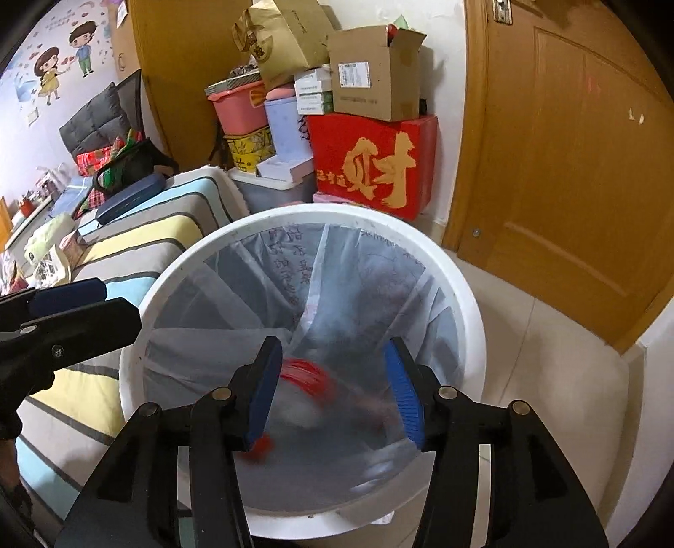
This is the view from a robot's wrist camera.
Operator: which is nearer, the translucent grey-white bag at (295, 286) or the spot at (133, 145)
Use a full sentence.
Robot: From the camera's viewpoint, the closer of the translucent grey-white bag at (295, 286) and the spot at (133, 145) is the translucent grey-white bag at (295, 286).
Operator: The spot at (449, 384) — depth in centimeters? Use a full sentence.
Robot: In camera coordinates, the spot at (449, 384) has a depth of 12.5 cm.
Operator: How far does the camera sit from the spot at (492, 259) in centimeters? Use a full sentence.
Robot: The distance from the camera to the spot at (492, 259) is 76.6 cm.
